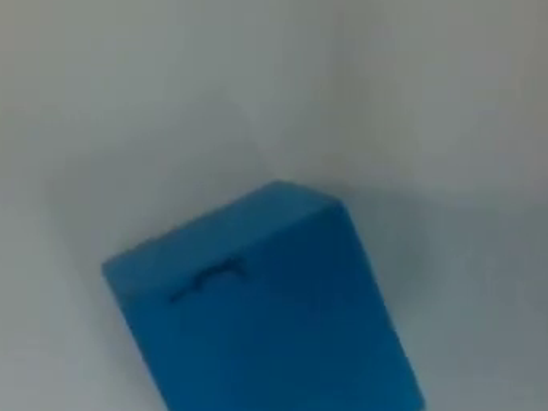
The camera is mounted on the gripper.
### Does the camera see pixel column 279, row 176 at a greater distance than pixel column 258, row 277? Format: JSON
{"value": true}

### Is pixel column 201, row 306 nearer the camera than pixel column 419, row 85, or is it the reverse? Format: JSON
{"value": "pixel column 201, row 306"}

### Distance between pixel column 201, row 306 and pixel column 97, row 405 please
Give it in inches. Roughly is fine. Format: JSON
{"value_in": 2}

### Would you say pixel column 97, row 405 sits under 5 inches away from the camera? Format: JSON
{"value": false}

